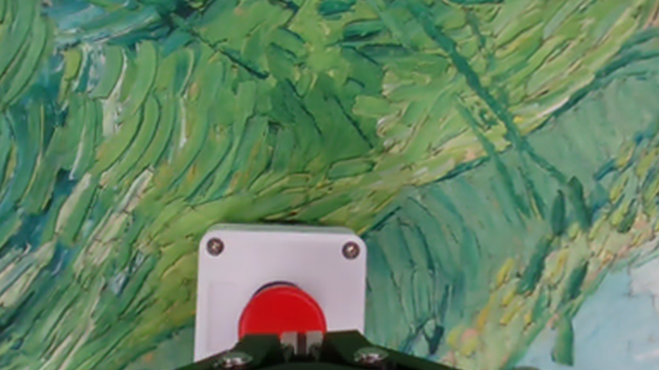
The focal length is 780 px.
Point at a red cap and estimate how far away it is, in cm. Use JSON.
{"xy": [284, 308], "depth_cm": 30.3}
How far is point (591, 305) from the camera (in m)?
0.407
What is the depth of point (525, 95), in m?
0.406
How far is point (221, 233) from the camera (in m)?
0.330
